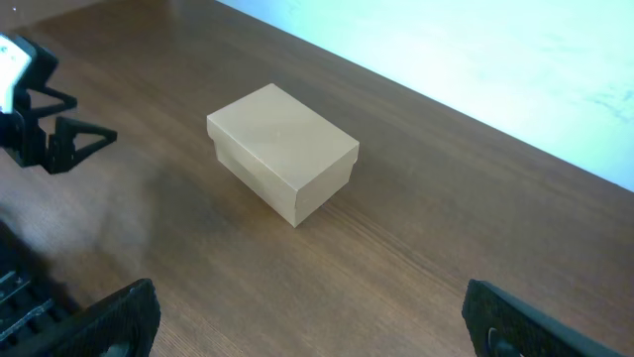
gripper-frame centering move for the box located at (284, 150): 4.5 centimetres left, 8.6 centimetres down
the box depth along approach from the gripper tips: 36.6 centimetres
